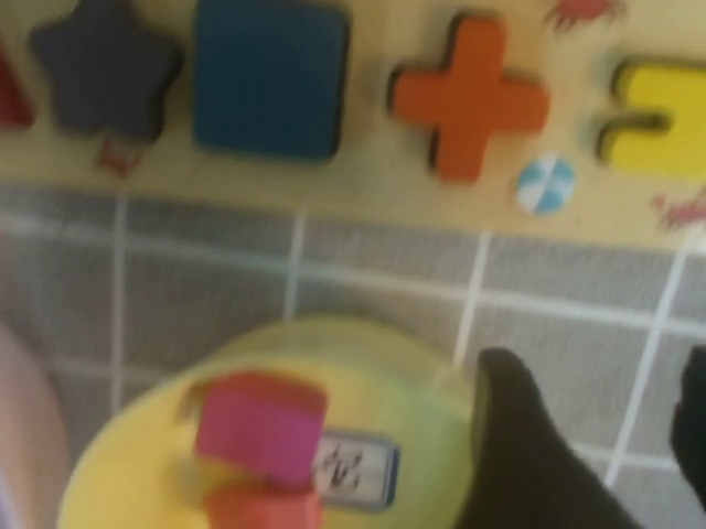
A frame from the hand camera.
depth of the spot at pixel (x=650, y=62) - 150 millimetres.
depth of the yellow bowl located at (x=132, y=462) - 171 millimetres.
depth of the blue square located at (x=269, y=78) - 155 millimetres.
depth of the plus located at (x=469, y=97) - 152 millimetres.
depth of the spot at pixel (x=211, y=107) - 158 millimetres.
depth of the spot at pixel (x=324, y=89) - 154 millimetres.
